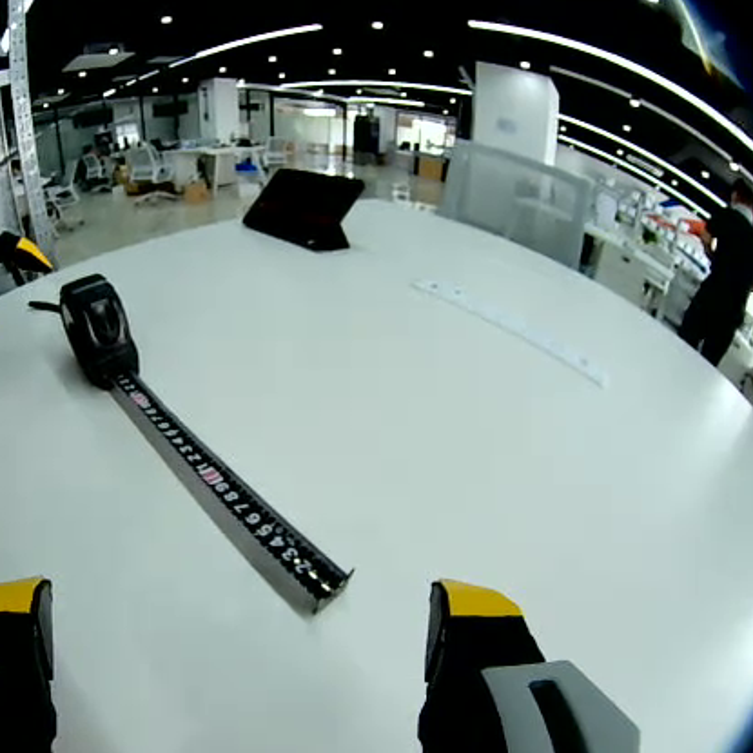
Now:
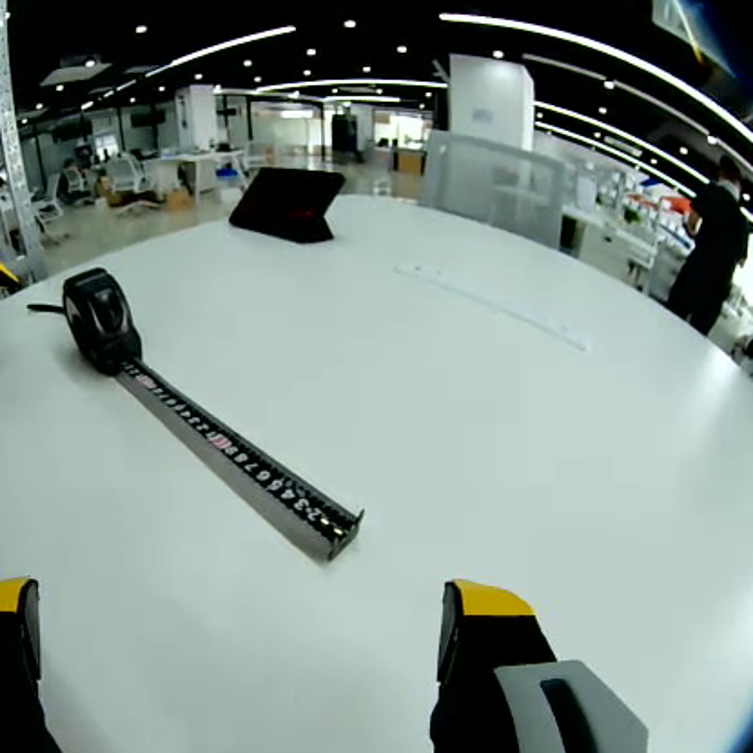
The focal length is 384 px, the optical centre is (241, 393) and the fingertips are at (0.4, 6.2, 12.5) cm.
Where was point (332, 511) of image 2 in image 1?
[321, 564]
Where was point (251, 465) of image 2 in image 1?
[241, 505]
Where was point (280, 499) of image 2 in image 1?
[268, 547]
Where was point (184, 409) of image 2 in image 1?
[176, 435]
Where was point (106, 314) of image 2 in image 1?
[101, 326]
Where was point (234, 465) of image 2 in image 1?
[224, 504]
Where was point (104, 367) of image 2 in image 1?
[99, 381]
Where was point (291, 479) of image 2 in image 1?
[281, 526]
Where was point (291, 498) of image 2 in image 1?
[280, 546]
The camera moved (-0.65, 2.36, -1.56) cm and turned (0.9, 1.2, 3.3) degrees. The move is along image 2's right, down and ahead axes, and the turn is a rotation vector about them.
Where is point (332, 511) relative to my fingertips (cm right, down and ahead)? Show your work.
In image 1: (321, 564)
Lens distortion: too large to triangulate
Depth ≈ 19.4 cm
Right of the camera ≈ 4.8 cm
Down from the camera ≈ 6.3 cm
Offset = (right, down, depth) - fingertips = (4.8, 6.3, 19.4) - (0.4, 6.2, 12.5) = (4.4, 0.1, 6.9) cm
Would the fingertips close on that exact spot? no
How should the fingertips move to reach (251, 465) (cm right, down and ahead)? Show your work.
In image 1: (241, 505)
Lens distortion: small
Without the rotation = (241, 505) rotated by (-0.9, -1.2, -3.3) degrees = (240, 512)
Parallax in y = 512 - 465 = 47 px
Pixels from centre = 512 - 393 = 119 px
Depth = (focal length · move down - pixels from centre · move ahead) / parallax = (384 · 2.36 - 119 · (-1.56)) / 47 = (906.24 - (-185.64)) / 47 = 1091.88 / 47 = 23.2 cm
Right of the camera = (x - centre x) · depth / focal length = (251 - 241) · 23.2 / 384 = 0.6 cm
Down from the camera = (y - centre y) · depth / focal length = (465 - 393) · 23.2 / 384 = 4.3 cm
Offset = (right, down, depth) - fingertips = (0.6, 4.3, 23.2) - (0.4, 6.2, 12.5) = (0.2, -1.9, 10.7) cm
Would the fingertips close on that exact spot? no
